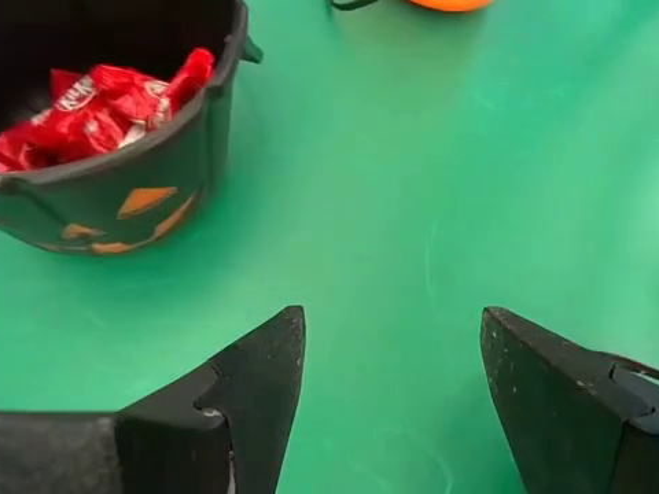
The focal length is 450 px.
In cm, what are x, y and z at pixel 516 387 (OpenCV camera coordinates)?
(3.6, 2.7, 8.4)

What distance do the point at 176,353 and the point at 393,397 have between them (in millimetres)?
141

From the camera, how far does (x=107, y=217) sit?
0.208 m

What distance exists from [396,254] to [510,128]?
6.53 inches

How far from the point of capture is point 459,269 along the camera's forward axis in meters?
0.329

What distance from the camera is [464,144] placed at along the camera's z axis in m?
0.370

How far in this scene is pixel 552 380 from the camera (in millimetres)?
71

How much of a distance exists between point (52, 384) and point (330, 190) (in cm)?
21.6

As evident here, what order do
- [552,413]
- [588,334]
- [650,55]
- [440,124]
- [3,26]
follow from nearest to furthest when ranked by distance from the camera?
[552,413], [3,26], [588,334], [440,124], [650,55]

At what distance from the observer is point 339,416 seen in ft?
0.913

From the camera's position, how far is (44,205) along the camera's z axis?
0.580 feet

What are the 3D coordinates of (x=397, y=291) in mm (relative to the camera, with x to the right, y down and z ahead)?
(48, 32, 314)

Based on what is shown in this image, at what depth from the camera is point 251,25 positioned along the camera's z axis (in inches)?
14.65

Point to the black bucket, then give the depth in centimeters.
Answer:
(100, 206), 19.3 centimeters

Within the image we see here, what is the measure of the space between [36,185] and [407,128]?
10.88 inches

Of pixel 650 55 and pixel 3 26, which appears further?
pixel 650 55

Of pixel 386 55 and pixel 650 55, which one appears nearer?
pixel 386 55

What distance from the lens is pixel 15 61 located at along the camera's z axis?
0.920 feet
